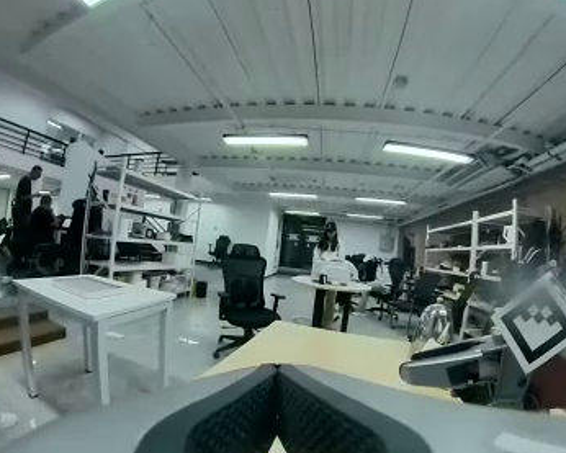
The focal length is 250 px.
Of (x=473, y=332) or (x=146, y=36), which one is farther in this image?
(x=473, y=332)

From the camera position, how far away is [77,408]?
0.985 meters

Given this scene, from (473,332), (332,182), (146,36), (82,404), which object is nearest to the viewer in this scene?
(82,404)

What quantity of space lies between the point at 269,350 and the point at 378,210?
503.5 cm

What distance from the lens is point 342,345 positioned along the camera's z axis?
89.0 centimetres

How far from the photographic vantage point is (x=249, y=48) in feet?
6.560

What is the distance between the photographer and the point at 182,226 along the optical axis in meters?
4.565

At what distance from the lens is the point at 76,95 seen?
217.8 cm

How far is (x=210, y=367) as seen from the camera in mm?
1921

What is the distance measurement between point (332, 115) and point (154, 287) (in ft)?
11.119

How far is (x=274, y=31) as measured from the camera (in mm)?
1794

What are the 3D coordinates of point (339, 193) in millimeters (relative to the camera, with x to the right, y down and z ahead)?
(1217, -714, 5263)

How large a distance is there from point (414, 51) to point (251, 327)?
2.845 meters

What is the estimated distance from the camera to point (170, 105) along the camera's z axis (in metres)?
3.008

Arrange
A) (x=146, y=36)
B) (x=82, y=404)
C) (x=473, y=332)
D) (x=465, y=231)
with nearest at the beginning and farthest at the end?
(x=82, y=404) < (x=146, y=36) < (x=473, y=332) < (x=465, y=231)

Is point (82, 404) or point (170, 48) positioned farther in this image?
point (170, 48)

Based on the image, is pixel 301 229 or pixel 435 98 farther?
pixel 301 229

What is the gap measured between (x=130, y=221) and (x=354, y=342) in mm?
2971

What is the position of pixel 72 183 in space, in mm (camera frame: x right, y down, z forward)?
(-6145, -1382, 5847)

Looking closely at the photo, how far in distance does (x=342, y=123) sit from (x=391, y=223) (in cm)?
325.2

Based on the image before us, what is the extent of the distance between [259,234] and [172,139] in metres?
2.657

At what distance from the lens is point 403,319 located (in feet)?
13.243

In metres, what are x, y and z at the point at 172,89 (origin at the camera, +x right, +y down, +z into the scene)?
(-1.304, -1.684, 2.632)
